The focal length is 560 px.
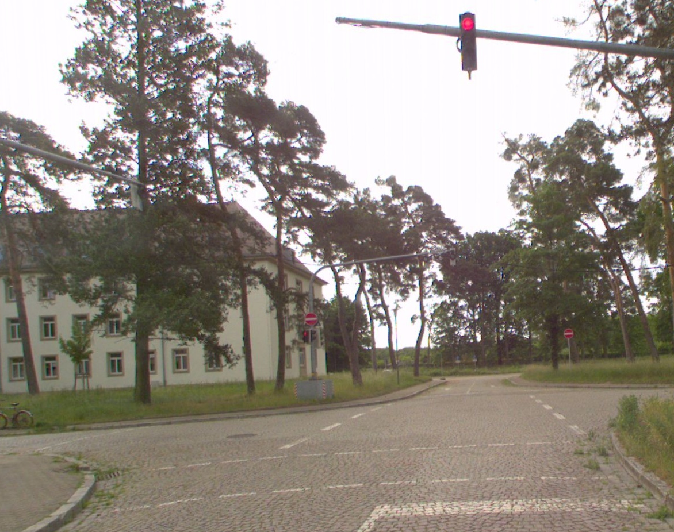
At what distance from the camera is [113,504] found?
8.35 metres

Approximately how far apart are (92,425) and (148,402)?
574 cm

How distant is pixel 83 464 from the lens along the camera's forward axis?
12.1 metres

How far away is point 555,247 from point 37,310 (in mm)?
46436

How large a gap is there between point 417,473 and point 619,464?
9.50ft

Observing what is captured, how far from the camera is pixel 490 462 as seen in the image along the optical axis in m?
7.76

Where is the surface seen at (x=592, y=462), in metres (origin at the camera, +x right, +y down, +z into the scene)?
(3.59, 2.71, 7.05)

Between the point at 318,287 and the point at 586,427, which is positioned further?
the point at 318,287

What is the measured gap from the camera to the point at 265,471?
938cm

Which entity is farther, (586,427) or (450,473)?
(586,427)

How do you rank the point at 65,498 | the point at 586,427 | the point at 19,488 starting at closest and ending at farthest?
the point at 65,498
the point at 19,488
the point at 586,427

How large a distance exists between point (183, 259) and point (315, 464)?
18923 millimetres

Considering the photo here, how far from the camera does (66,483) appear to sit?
9930mm

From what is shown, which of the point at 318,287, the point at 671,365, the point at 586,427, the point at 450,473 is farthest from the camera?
the point at 318,287

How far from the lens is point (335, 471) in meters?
8.35

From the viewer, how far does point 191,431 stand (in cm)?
1719

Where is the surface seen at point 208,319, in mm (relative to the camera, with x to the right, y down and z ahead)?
(-4866, 2233, 24825)

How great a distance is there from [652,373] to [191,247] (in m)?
22.9

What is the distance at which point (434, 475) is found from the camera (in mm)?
7179

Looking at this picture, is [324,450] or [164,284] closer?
[324,450]

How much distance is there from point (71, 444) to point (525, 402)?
13805 millimetres

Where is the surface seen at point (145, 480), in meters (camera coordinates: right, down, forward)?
(-3.08, 3.58, 10.07)

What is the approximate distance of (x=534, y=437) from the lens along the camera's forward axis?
32.5 ft
